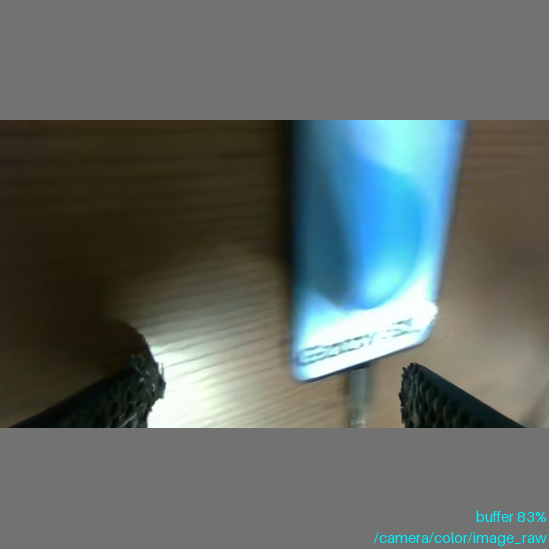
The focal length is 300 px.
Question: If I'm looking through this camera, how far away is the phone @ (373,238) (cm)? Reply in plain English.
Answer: In camera coordinates, the phone @ (373,238) has a depth of 11.0 cm.

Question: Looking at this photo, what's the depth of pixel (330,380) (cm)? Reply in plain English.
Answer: The camera's distance to pixel (330,380) comes out to 13.5 cm.

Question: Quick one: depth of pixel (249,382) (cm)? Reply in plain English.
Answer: Pixel (249,382) sits 11.3 cm from the camera.

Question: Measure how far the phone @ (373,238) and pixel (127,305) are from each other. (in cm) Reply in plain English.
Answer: The real-world distance between the phone @ (373,238) and pixel (127,305) is approximately 8.6 cm.

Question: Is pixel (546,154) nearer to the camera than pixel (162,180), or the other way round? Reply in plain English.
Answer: In the comparison between pixel (162,180) and pixel (546,154), the closer to the camera is pixel (162,180).

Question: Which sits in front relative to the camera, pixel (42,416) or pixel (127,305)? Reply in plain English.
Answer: Between pixel (42,416) and pixel (127,305), the one closer to the camera is pixel (42,416).

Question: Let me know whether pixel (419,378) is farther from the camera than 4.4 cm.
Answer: yes

